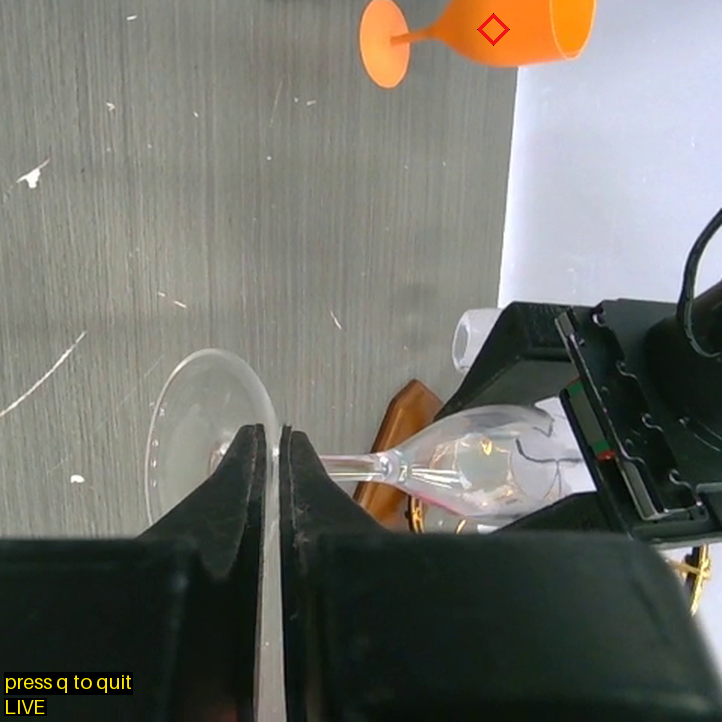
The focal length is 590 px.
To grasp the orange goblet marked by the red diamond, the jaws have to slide right.
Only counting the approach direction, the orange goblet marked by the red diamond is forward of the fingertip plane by 15.3 inches.
